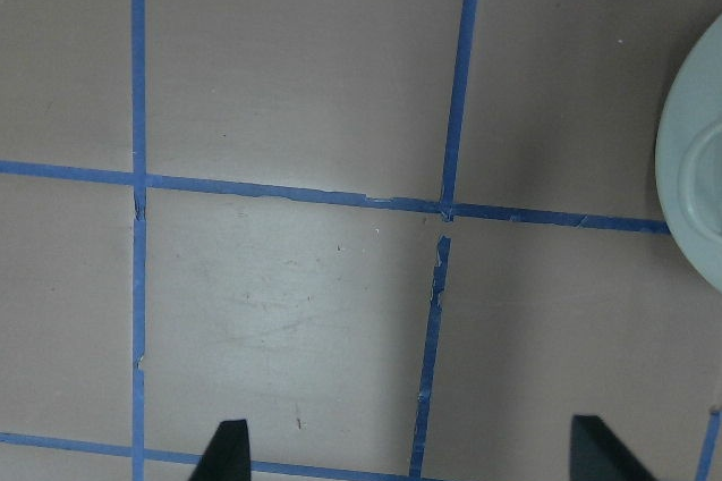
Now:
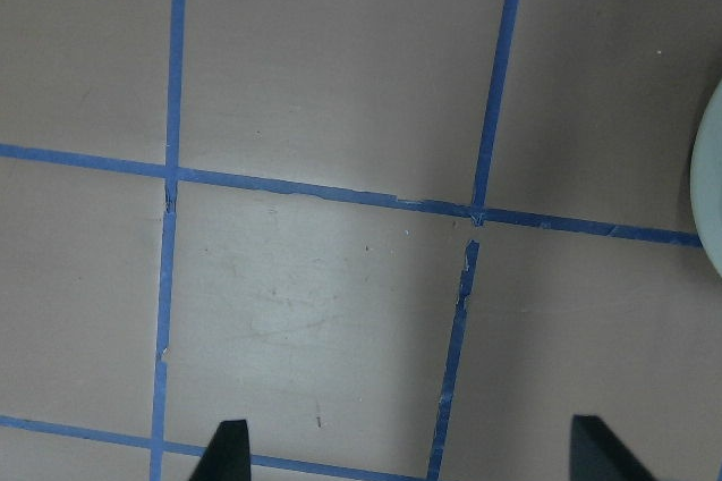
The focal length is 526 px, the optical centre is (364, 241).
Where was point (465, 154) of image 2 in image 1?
[432, 151]
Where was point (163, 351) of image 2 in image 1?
[140, 358]
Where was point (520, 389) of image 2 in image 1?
[498, 383]
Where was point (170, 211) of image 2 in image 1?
[140, 218]
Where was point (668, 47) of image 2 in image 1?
[628, 35]
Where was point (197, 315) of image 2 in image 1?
[172, 322]
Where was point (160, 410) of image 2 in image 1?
[139, 418]
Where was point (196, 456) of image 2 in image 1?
[178, 463]
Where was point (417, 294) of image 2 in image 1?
[391, 292]
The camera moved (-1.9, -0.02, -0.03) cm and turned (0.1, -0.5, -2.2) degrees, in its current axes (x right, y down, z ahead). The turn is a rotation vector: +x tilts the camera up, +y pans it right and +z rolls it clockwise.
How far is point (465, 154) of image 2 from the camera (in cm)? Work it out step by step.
Same point in image 1: (432, 151)
Lens distortion: small
Without the rotation = (432, 151) rotated by (-0.1, 0.5, 2.2) degrees = (440, 155)
Shift in x = 440 - 465 = -25 px
Pixels from centre = 440 - 364 = 76 px
Depth = (focal length * move right - pixels from centre * move ahead) / shift = (526 * (-1.9) - 76 * (-0.03)) / (-25) = (-999.4 - (-2.28)) / (-25) = -997.12 / (-25) = 39.9 cm
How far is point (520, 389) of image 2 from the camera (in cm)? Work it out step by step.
Same point in image 1: (498, 383)
Lens distortion: small
Without the rotation = (498, 383) rotated by (-0.1, 0.5, 2.2) degrees = (497, 389)
Shift in x = 497 - 520 = -23 px
Pixels from centre = 497 - 364 = 133 px
Depth = (focal length * move right - pixels from centre * move ahead) / shift = (526 * (-1.9) - 133 * (-0.03)) / (-23) = (-999.4 - (-3.99)) / (-23) = -995.41 / (-23) = 43.3 cm
